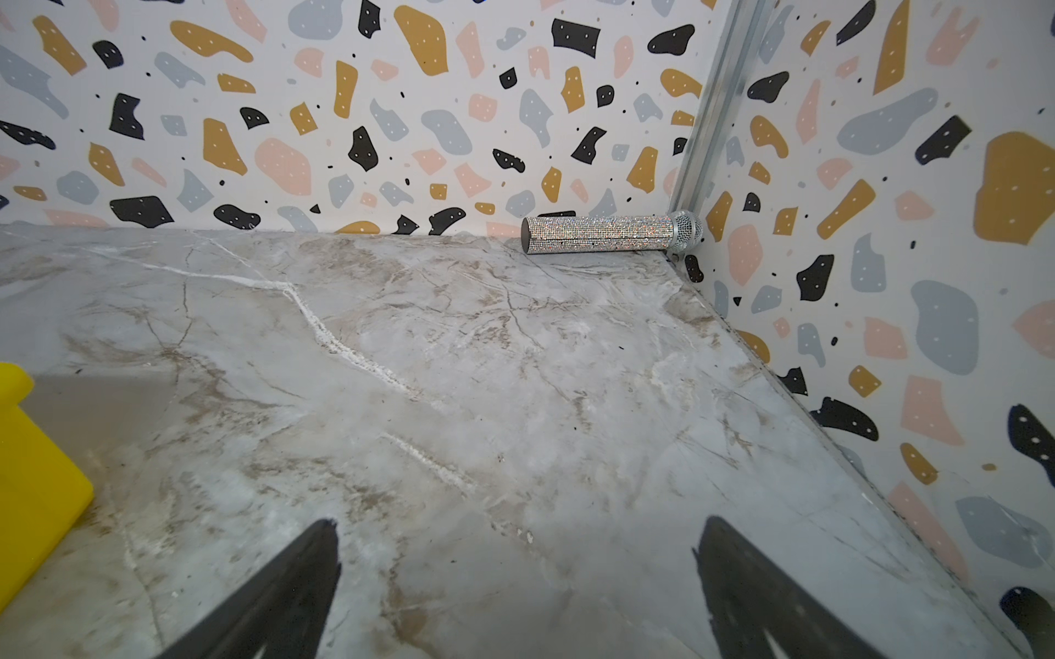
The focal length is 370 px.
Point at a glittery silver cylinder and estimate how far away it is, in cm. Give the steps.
Pixel: (566, 234)
Endpoints: (521, 237), (701, 230)
Span in the image = sqrt((701 - 521)^2 + (237 - 230)^2) = 180 px
Actual span: about 22.1 cm
Depth = focal length * actual span / span in the image = 370 * 22.1 / 180 = 45.4 cm
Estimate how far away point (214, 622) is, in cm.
6.3
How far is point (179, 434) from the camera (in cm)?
21.8
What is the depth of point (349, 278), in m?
0.362
